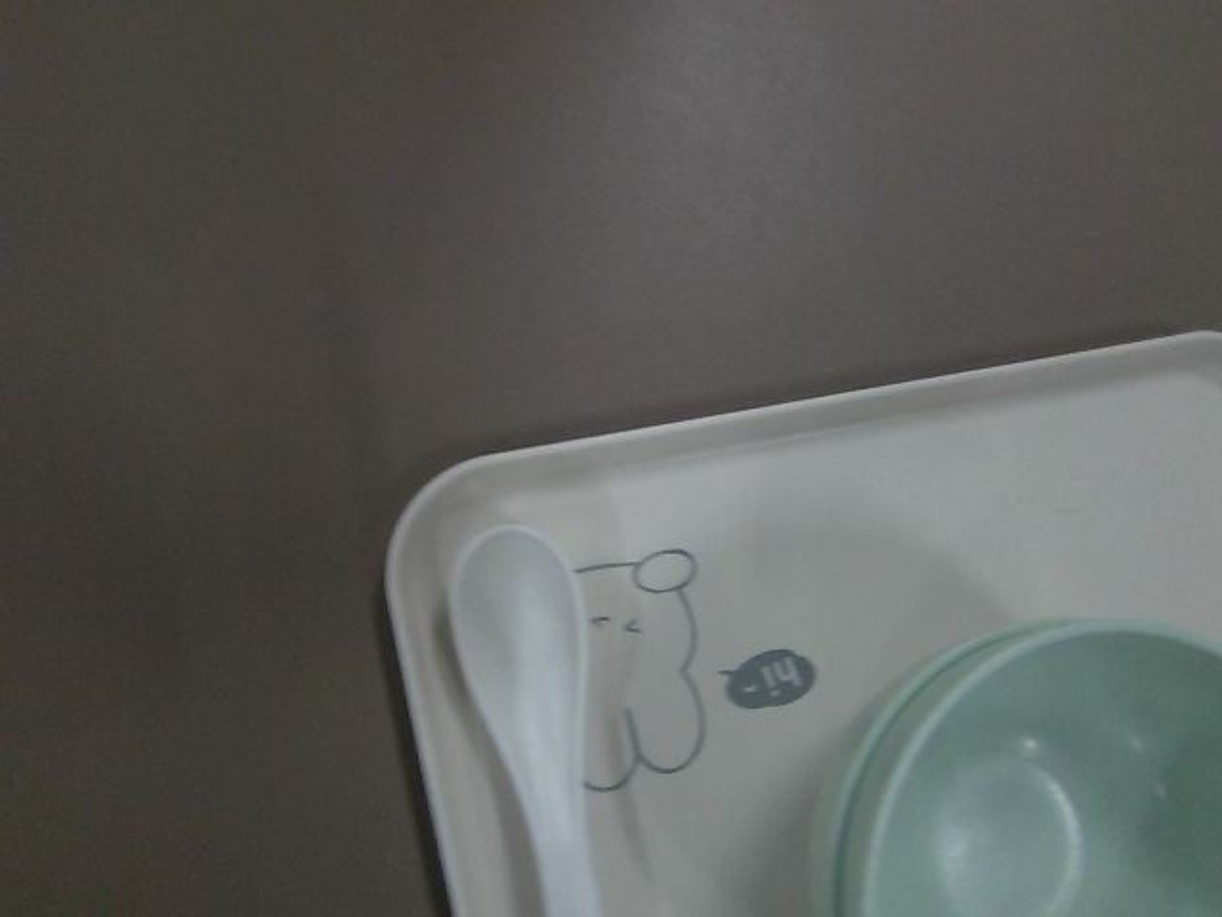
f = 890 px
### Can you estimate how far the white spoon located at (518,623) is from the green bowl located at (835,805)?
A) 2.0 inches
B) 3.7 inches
B)

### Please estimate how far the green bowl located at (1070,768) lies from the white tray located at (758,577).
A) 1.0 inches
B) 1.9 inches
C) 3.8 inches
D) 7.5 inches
C)

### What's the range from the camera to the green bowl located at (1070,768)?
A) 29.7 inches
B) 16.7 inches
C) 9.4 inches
C)

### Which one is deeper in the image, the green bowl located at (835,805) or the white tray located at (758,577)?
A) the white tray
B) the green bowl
A)

